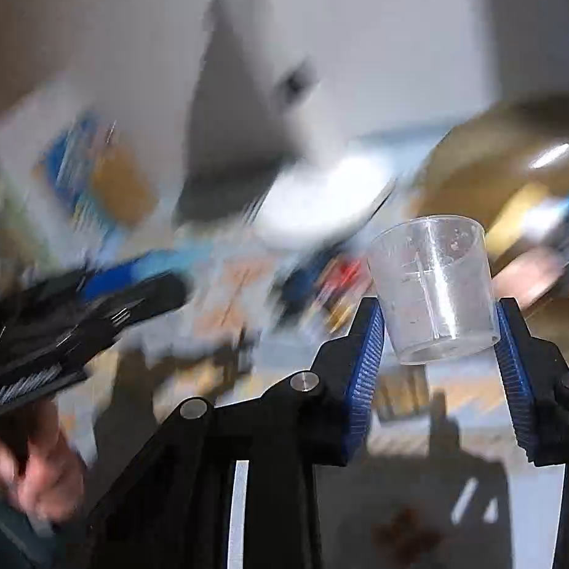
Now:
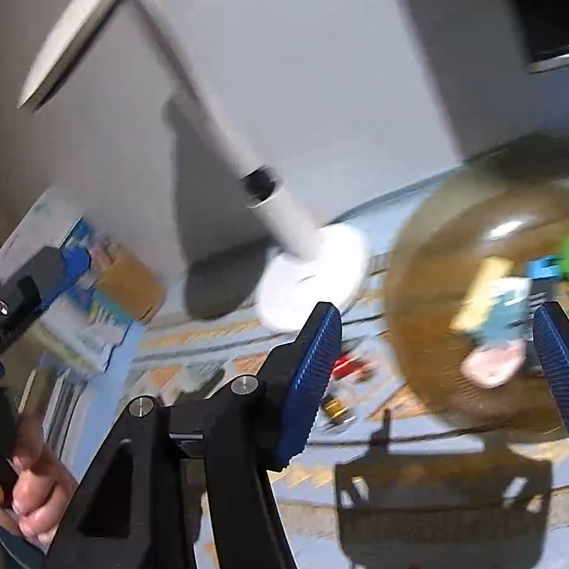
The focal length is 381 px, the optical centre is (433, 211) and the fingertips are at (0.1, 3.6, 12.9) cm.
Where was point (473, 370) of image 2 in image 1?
[506, 283]
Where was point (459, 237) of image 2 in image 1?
[495, 163]
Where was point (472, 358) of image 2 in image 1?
[505, 271]
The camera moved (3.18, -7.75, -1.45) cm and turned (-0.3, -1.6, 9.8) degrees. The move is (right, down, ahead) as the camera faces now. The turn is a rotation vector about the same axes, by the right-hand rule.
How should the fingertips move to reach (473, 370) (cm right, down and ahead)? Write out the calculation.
Match in image 1: (506, 283)
Lens distortion: too large to triangulate
Depth ≈ 26.0 cm
Right of the camera ≈ 2.9 cm
Down from the camera ≈ 11.6 cm
From the fingertips = (right, down, depth) - fingertips = (2.9, 11.6, 26.0) - (0.1, 3.6, 12.9) = (2.8, 8.0, 13.1) cm
Would the fingertips close on that exact spot? no
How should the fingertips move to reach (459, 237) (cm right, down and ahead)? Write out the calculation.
Match in image 1: (495, 163)
Lens distortion: small
Corrected for the turn = (495, 163) rotated by (0.3, 1.6, -9.8) degrees = (497, 150)
Shift in y = 150 - 237 = -87 px
Pixels from centre = 150 - 211 = -61 px
Depth = (focal length * move down - pixels from centre * move ahead) / shift = (381 * (-7.75) - (-61) * (-1.45)) / (-87) = (-2952.75 - 88.45) / (-87) = -3041.2 / (-87) = 35.0 cm
Right of the camera = (x - centre x) * depth / focal length = (459 - 433) * 35.0 / 381 = 2.4 cm
Down from the camera = (y - centre y) * depth / focal length = (237 - 211) * 35.0 / 381 = 2.4 cm
From the fingertips = (right, down, depth) - fingertips = (2.4, 2.4, 35.0) - (0.1, 3.6, 12.9) = (2.3, -1.2, 22.1) cm
Would the fingertips close on that exact spot? no
